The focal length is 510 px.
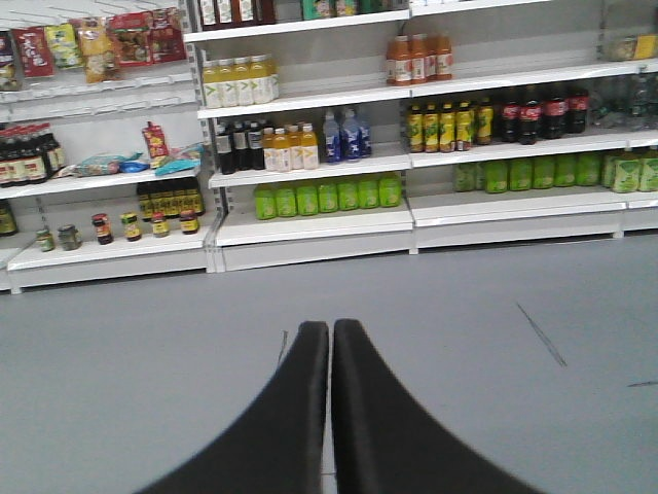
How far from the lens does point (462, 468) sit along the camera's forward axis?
64 millimetres

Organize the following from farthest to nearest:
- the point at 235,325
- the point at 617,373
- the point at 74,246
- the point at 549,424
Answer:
the point at 74,246, the point at 235,325, the point at 617,373, the point at 549,424

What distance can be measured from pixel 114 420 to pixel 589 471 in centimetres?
124.5

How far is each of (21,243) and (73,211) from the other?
0.275 meters

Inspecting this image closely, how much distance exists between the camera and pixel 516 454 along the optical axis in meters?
1.220

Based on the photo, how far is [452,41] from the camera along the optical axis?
2262mm

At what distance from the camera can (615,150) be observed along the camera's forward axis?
2.248 meters

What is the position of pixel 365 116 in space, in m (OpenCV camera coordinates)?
(0.173, -0.523, 2.302)

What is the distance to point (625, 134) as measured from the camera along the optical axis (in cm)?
218.4

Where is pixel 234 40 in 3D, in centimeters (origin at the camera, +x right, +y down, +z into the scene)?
(-40.7, -84.5, 225.2)

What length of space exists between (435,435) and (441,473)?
11mm

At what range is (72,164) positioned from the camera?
2.509m

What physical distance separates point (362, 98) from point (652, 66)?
1139mm

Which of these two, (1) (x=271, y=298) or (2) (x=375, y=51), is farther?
(2) (x=375, y=51)

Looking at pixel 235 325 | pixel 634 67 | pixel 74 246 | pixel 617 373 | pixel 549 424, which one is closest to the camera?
pixel 549 424

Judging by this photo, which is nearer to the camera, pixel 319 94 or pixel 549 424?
pixel 549 424

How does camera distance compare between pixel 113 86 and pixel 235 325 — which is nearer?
pixel 235 325

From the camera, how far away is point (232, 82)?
2.070m

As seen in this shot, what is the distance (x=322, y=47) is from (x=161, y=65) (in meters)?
0.732

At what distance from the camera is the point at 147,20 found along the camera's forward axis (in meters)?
2.211

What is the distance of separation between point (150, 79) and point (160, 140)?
0.276m

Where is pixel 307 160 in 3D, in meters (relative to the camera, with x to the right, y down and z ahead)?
(-0.083, -0.308, 2.167)

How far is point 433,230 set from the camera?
2214 mm
